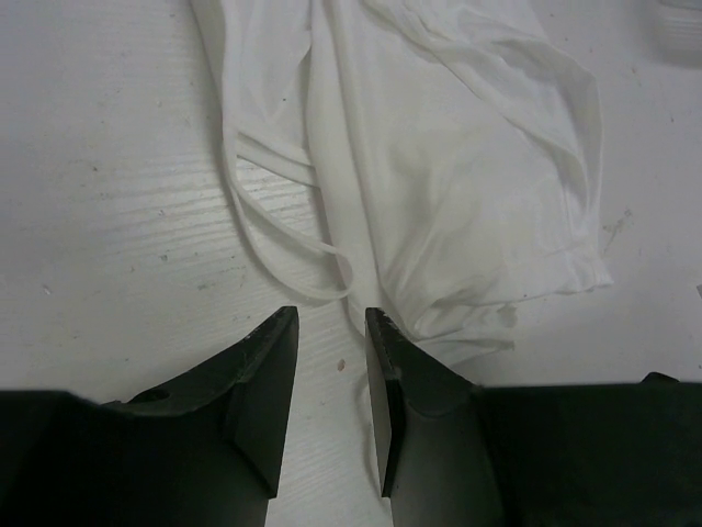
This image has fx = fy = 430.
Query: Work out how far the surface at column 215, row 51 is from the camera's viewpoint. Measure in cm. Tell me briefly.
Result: Depth: 19.9 centimetres.
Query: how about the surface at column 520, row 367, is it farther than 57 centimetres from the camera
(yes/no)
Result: No
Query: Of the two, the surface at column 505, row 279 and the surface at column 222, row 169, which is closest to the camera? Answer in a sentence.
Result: The surface at column 222, row 169 is the nearer one.
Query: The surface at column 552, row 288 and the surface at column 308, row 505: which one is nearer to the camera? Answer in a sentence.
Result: Pretty sure it's the surface at column 308, row 505.
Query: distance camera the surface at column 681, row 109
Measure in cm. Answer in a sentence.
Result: The depth is 40.5 centimetres.
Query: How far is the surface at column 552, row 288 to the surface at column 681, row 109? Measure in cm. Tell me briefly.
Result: Looks like 26.6 centimetres.
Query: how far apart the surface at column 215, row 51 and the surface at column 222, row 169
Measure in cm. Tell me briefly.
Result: ~5.6 centimetres
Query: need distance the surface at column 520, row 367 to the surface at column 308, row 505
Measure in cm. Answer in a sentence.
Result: It comes to 15.9 centimetres.
